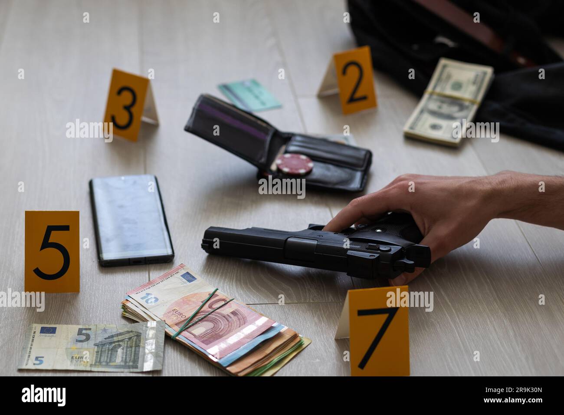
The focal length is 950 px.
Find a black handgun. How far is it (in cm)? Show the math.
Position in the image: (330, 248)
Edge pixels: (202, 242), (430, 251)
Size in the image = sqrt((430 - 202)**2 + (251 - 242)**2) = 228 px
Real size ~ 20.2 cm
Depth = focal length * real size / size in the image = 950 * 20.2 / 228 = 84.2 cm
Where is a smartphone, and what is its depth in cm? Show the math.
Position in the image: (129, 221)
Edge pixels: (114, 176), (145, 262)
Size in the image = sqrt((145 - 114)**2 + (262 - 176)**2) = 91 px
Real size ~ 8.8 cm
Depth = focal length * real size / size in the image = 950 * 8.8 / 91 = 91.9 cm
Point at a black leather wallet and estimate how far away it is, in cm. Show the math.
Position in the image: (277, 143)
Edge pixels: (191, 114), (366, 177)
Size in the image = sqrt((366 - 191)**2 + (177 - 114)**2) = 186 px
Real size ~ 19.7 cm
Depth = focal length * real size / size in the image = 950 * 19.7 / 186 = 100.6 cm
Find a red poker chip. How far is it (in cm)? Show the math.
Position in the image: (294, 164)
Edge pixels: (276, 162), (313, 166)
Size in the image = sqrt((313 - 276)**2 + (166 - 162)**2) = 37 px
Real size ~ 4.0 cm
Depth = focal length * real size / size in the image = 950 * 4.0 / 37 = 102.7 cm
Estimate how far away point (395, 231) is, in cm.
84.6
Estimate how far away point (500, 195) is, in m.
0.863
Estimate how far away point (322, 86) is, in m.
1.188
